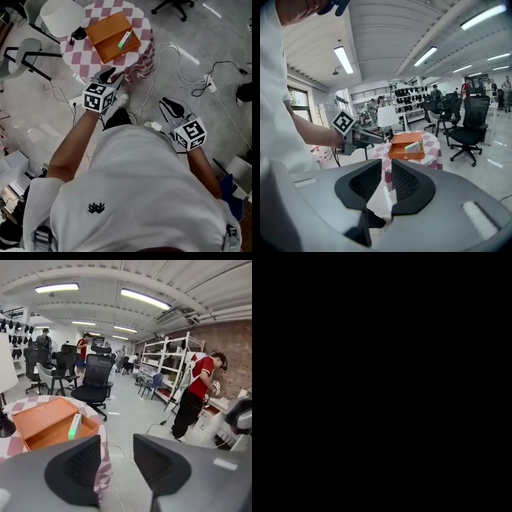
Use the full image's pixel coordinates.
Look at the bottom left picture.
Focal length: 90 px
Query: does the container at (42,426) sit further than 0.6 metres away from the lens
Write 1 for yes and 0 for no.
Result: 0
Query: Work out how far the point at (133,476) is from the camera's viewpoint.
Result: Approx. 0.73 metres
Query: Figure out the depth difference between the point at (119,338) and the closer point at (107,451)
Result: Approx. 5.19 metres
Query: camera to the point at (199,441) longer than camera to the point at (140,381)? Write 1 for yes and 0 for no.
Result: 0
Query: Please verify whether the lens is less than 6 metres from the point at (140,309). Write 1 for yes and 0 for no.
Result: 1
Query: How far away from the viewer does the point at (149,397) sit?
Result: Approx. 2.88 metres
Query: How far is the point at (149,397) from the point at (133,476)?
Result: Approx. 2.30 metres
